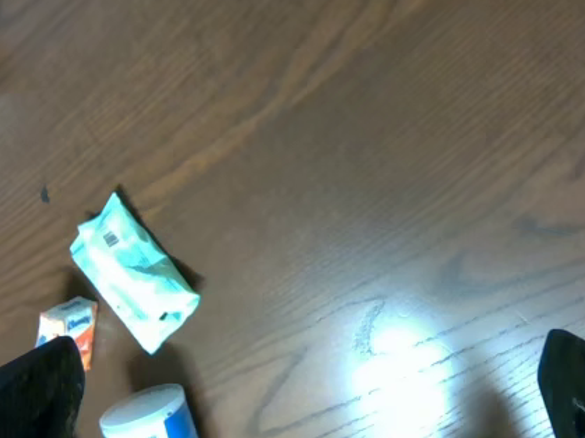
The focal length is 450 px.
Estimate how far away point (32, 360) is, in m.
0.083
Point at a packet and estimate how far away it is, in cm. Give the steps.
Location: (131, 272)
Edge pixels: (91, 221), (176, 328)
Span in the image = sqrt((176 - 91)^2 + (328 - 221)^2) = 137 px
True span: about 12.8 cm
Depth = focal length * true span / span in the image = 450 * 12.8 / 137 = 42.0 cm
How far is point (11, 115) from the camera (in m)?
0.444
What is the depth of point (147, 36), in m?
0.402
